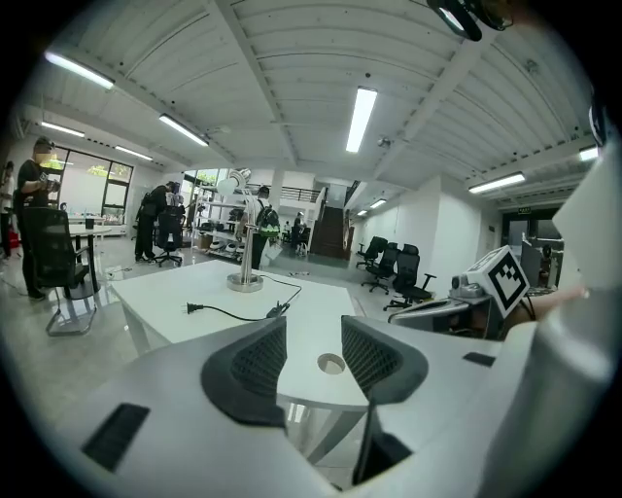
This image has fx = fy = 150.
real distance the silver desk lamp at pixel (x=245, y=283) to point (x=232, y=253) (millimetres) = 3146
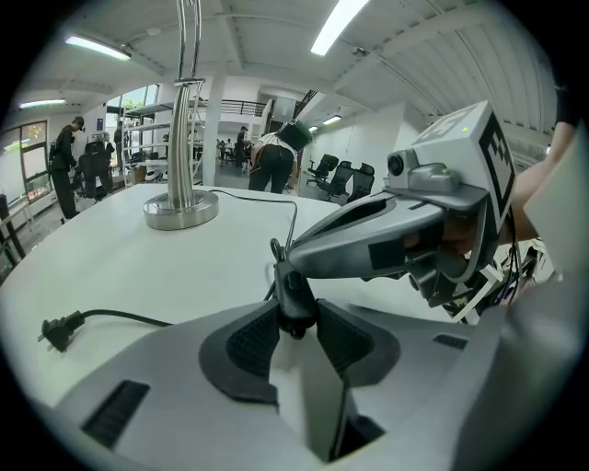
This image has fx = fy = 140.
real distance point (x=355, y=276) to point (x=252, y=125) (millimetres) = 4671
